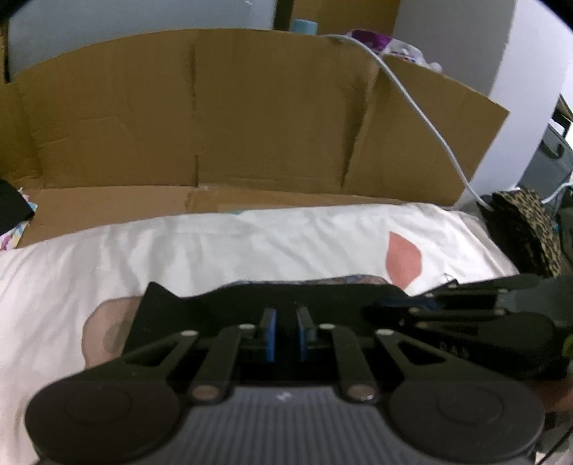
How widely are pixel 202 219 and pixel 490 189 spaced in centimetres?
47.2

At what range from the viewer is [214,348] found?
0.265ft

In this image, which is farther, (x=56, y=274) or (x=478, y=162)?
(x=478, y=162)

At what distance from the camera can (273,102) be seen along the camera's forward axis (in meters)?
0.272

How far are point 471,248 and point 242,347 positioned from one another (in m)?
0.333

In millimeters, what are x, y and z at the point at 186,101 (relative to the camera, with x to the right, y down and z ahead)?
(-116, -176, 260)

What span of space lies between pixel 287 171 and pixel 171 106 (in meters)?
0.172

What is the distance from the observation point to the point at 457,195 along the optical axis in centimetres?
37.5

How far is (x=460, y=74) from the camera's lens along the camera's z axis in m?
0.262

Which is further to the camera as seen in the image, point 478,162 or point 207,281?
point 478,162

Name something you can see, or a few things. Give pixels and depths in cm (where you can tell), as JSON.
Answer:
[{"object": "creased cardboard wall", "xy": [251, 125], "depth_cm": 29.0}, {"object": "white sheet", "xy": [215, 250], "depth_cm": 24.5}, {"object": "white cable", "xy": [435, 131]}, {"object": "black garment", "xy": [215, 308], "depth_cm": 17.5}]

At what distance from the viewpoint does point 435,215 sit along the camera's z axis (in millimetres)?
315

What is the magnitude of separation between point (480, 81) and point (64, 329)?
570mm

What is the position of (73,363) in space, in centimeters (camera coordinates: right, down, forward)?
(-16.5, 8.8, 14.4)

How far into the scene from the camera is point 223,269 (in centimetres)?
23.2

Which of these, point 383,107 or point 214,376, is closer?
point 214,376

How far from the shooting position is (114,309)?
0.183 metres

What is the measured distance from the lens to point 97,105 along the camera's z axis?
0.244 meters
